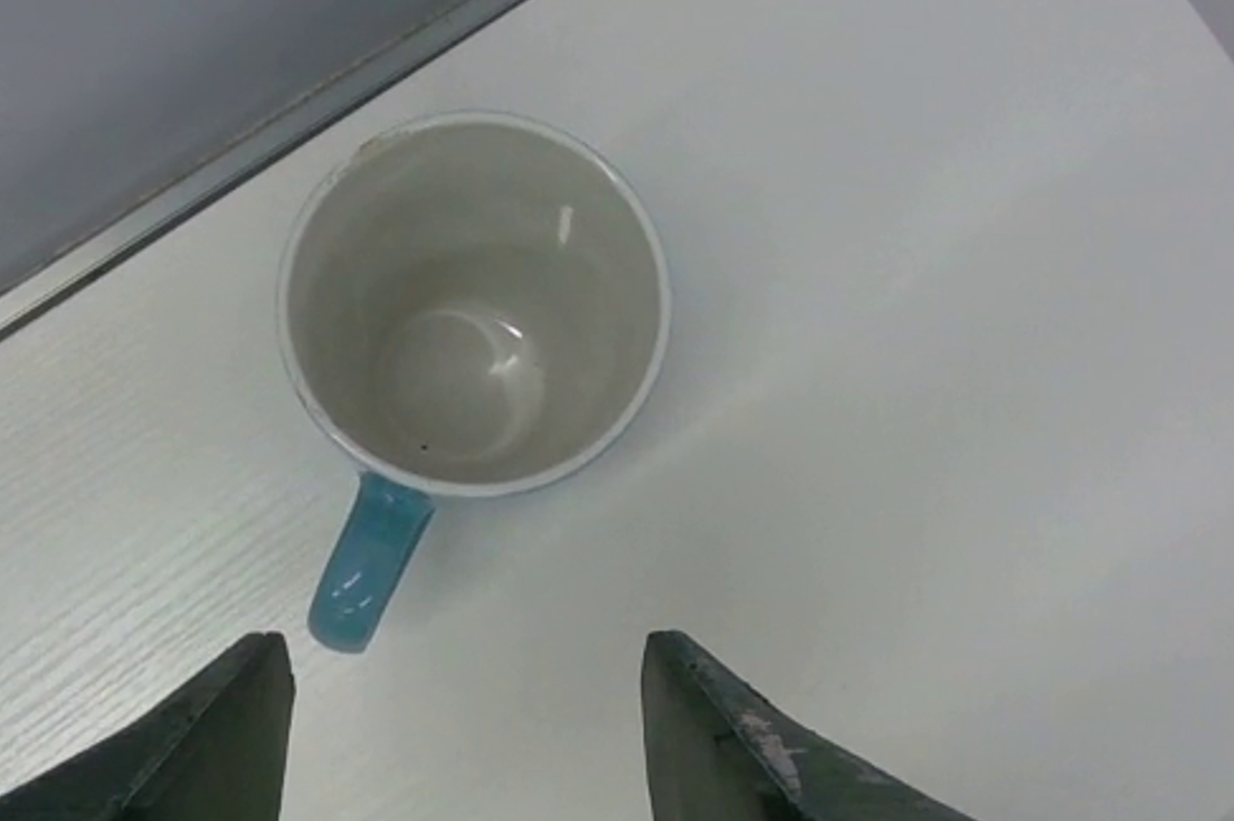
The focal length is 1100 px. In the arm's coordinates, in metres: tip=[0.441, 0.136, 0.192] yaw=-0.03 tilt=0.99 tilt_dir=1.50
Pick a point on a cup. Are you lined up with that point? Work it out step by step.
Cup: pixel (472, 262)
Where the gripper would land, going straight down: (432, 644)
Gap right in the image: about 0.010 m
Gap up in the image: about 0.104 m
Image right, in the arm's axes = (cos(yaw), sin(yaw)) = (cos(-0.03), sin(-0.03)) = (1.000, -0.030)
Image up, in the arm's axes = (-sin(yaw), cos(yaw)) = (0.030, 1.000)
Move = gap right * image right + gap up * image up = 0.010 * (1.000, -0.030) + 0.104 * (0.030, 1.000) = (0.013, 0.104) m
Target = tip + move = (0.441, 0.136) + (0.013, 0.104) = (0.454, 0.240) m
Distance to move = sqrt(0.013^2 + 0.104^2) = 0.105 m
Lined up (within 0.02 m)? 0.105 >= 0.02, so no
